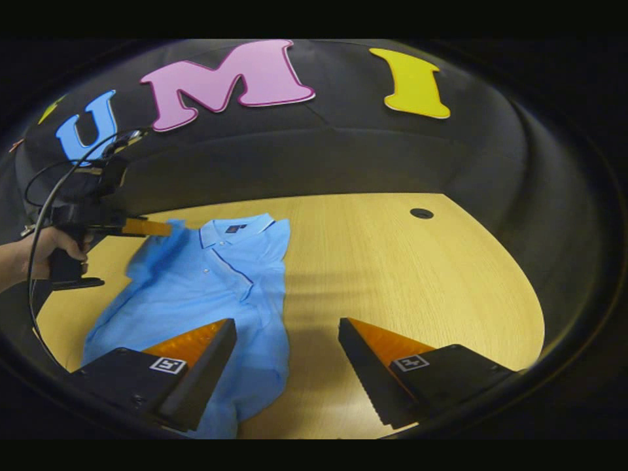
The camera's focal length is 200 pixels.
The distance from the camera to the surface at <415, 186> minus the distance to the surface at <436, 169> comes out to seventy-three millimetres.
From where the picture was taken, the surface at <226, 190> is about five hundred seventeen millimetres away.
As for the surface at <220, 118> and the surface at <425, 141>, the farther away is the surface at <425, 141>.
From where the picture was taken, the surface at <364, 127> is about three hundred sixty-four millimetres away.
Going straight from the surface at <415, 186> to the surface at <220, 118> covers five hundred forty-nine millimetres.
